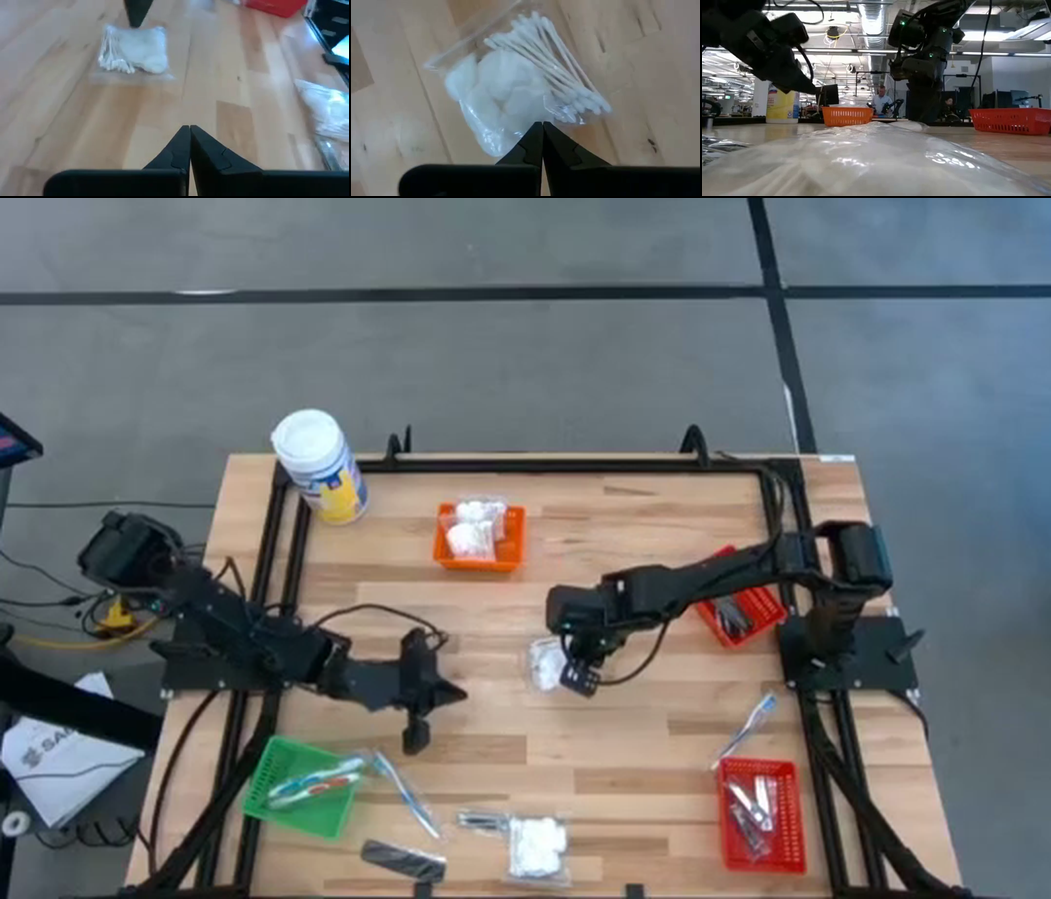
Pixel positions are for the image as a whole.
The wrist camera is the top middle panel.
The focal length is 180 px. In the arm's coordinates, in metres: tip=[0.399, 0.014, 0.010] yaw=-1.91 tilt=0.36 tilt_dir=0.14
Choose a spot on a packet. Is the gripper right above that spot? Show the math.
Packet: at (536, 115)
Where the gripper would land: (544, 123)
Offset right in the image: about -0.005 m
Offset up in the image: about 0.007 m
Image right, in the arm's axes = (cos(yaw), sin(yaw)) = (cos(-1.91), sin(-1.91)) = (-0.333, -0.943)
Image up, in the arm's axes = (-sin(yaw), cos(yaw)) = (0.943, -0.333)
Move = offset right * image right + offset up * image up = -0.005 * (-0.333, -0.943) + 0.007 * (0.943, -0.333) = (0.008, 0.002) m
Goal = tip + move = (0.399, 0.014) + (0.008, 0.002) = (0.407, 0.016) m
Distance to move = sqrt(0.008^2 + 0.002^2) = 0.008 m
Lined up (within 0.02 m)? 0.008 < 0.02, so yes
